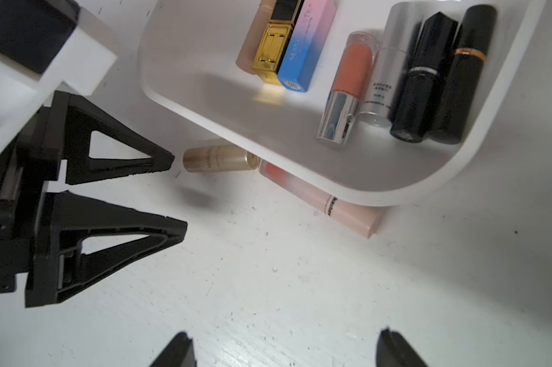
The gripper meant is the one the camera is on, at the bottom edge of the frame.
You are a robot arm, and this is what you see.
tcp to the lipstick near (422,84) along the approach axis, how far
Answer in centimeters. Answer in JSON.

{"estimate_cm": 13.4}

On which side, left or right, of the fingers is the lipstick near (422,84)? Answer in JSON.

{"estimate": "right"}

